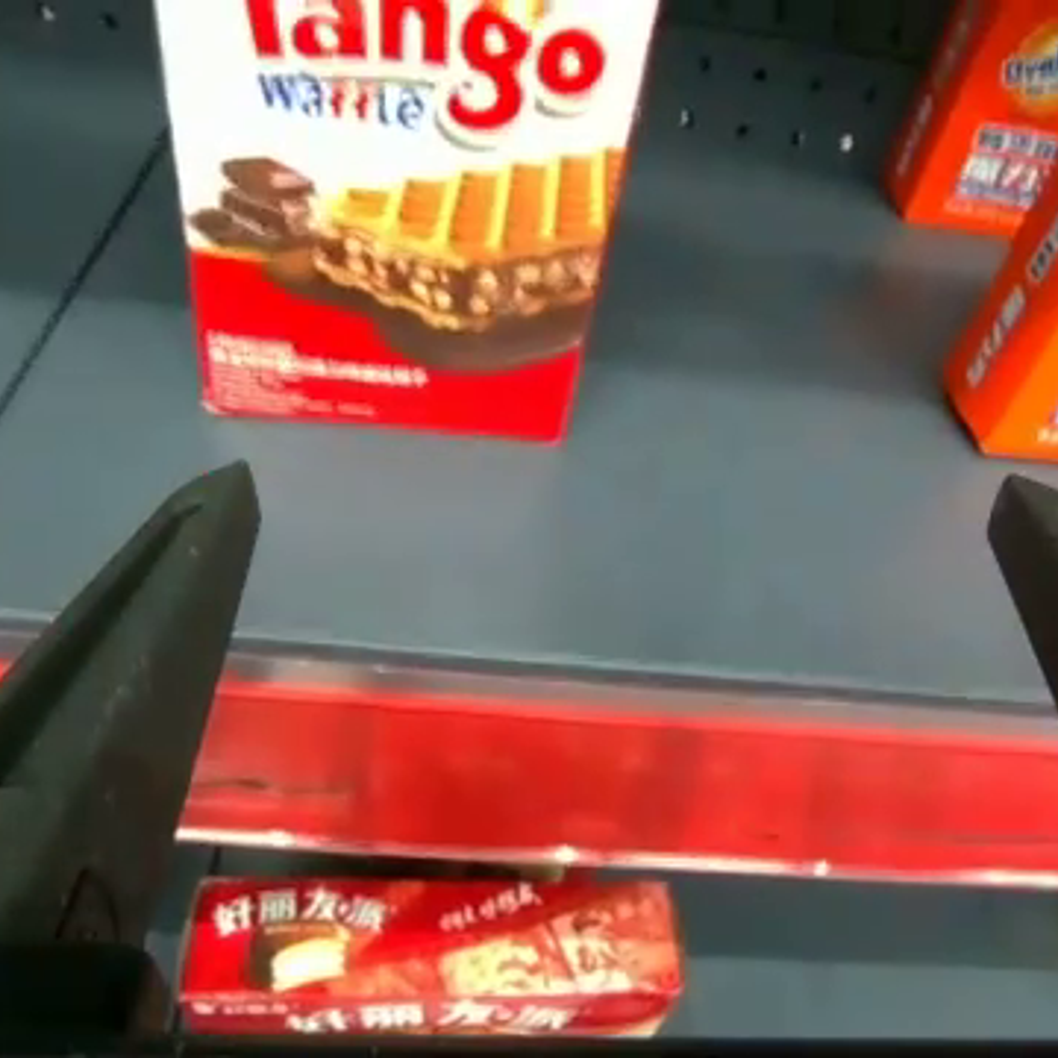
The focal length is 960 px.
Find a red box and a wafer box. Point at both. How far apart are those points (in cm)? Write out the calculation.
Red box: pixel (424, 956), depth ≈ 48.2 cm
Wafer box: pixel (404, 207), depth ≈ 22.7 cm
Difference in the image plane ≈ 29.5 cm
Depth difference = 48.2 - 22.7 = 25.5 cm
Total distance = sqrt(difference in the image plane^2 + depth difference^2) = sqrt(29.5^2 + 25.5^2) = 39.0 cm
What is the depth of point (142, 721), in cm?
8.8
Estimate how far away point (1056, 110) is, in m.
0.40
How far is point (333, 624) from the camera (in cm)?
21.7
